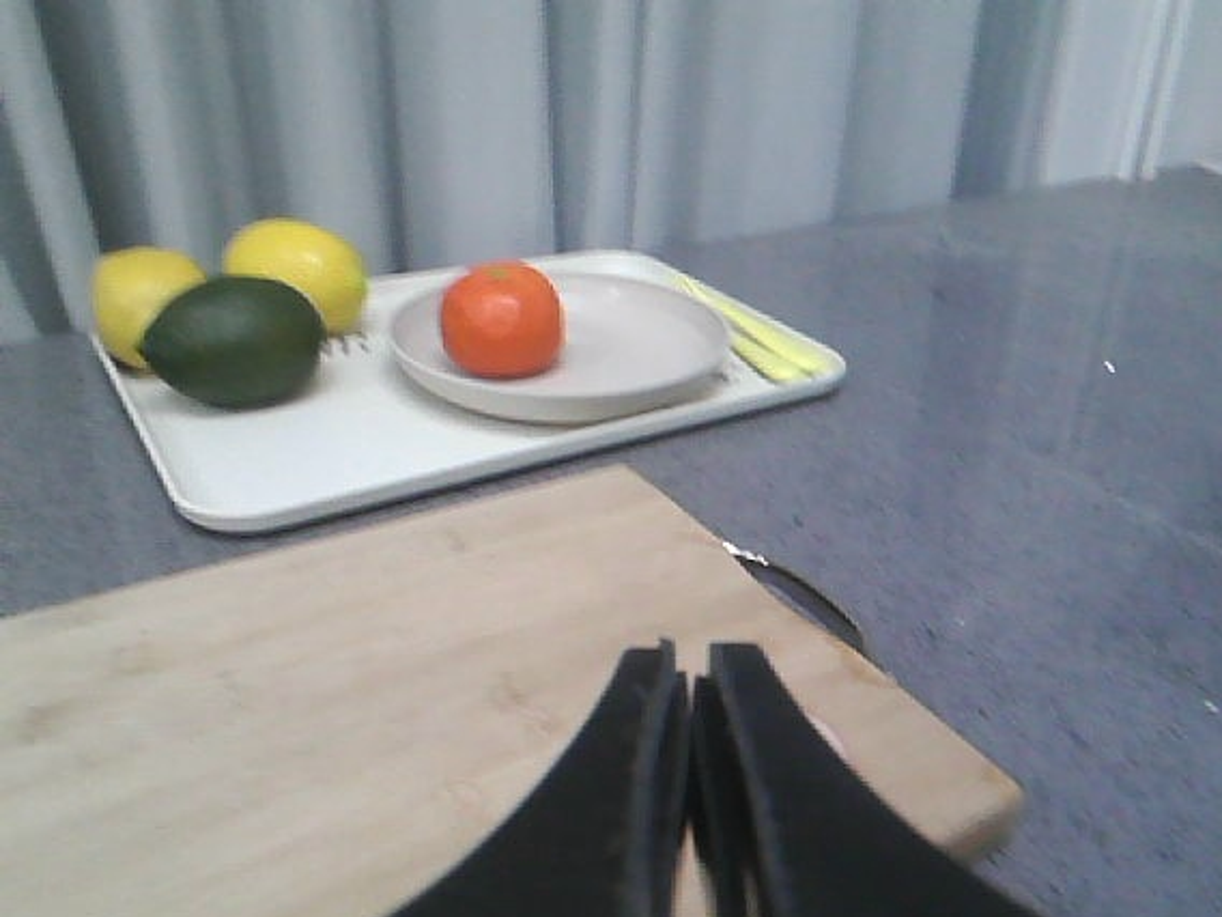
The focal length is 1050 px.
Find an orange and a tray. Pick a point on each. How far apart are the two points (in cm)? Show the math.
Orange: at (500, 313), depth ≈ 57.4 cm
Tray: at (366, 440), depth ≈ 53.6 cm
Difference in the image plane ≈ 9.3 cm
Depth difference = 57.4 − 53.6 = 3.8 cm
Straight-line distance = √(difference in the image plane² + depth difference²) = √(9.3² + 3.8²) = 10.0 cm
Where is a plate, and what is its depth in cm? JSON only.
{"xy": [642, 349], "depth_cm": 66.6}
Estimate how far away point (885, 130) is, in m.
1.00
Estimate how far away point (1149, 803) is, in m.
0.35
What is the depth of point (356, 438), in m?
0.54
